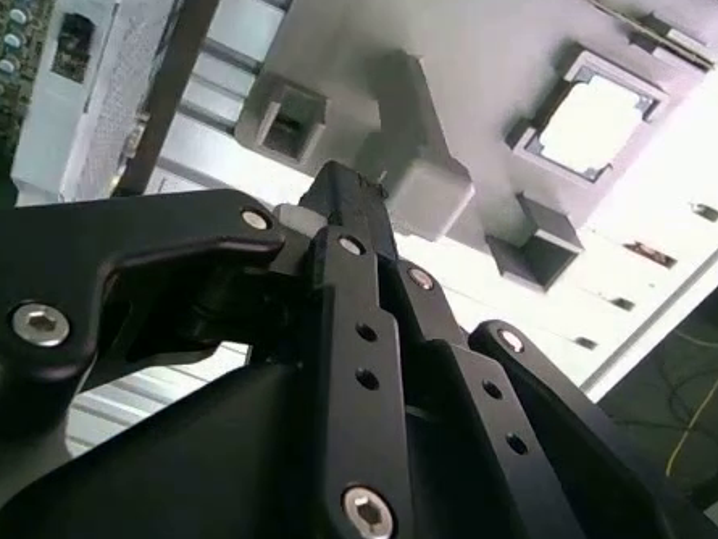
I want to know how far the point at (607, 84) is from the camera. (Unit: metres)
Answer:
0.343 m.
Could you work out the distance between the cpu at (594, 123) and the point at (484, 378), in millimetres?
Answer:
293 mm.
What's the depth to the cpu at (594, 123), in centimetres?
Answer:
35.3 cm.
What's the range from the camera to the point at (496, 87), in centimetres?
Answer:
35.4 cm.
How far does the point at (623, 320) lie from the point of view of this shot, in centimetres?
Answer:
46.2 cm.
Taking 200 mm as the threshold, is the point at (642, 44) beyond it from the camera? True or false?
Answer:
True.
